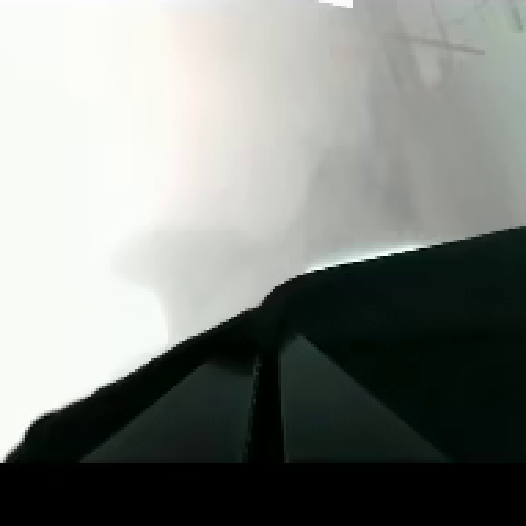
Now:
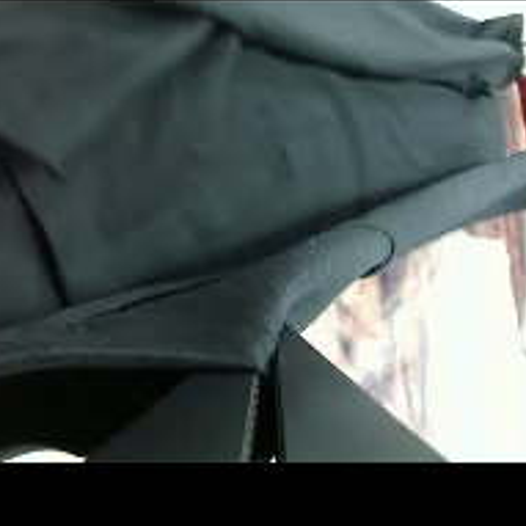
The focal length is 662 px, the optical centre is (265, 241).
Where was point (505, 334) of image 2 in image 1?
out of view
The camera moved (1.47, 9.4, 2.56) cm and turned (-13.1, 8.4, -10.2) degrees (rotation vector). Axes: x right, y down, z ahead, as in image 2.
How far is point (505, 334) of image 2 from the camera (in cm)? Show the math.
In image 1: out of view, so can't triangulate
Estimated depth: about 72.2 cm
